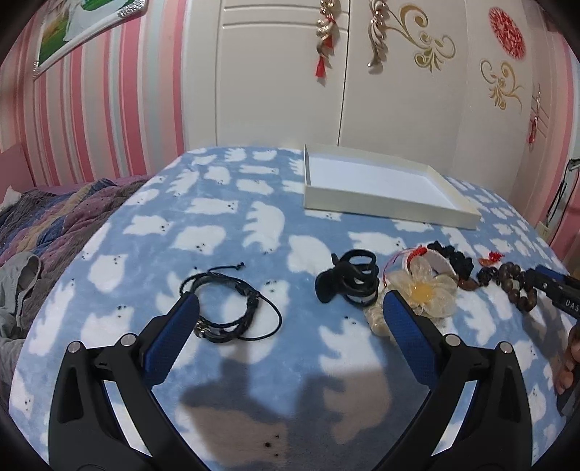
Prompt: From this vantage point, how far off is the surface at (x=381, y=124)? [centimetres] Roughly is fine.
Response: 50 centimetres

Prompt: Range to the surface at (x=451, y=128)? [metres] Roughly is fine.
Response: 0.49 metres

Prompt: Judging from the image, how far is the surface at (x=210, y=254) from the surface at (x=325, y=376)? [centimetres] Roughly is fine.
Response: 16 centimetres

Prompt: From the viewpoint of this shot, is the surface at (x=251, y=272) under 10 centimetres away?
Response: no

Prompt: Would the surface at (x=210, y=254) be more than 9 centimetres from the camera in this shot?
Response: yes

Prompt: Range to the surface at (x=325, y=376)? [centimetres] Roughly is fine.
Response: 13 centimetres

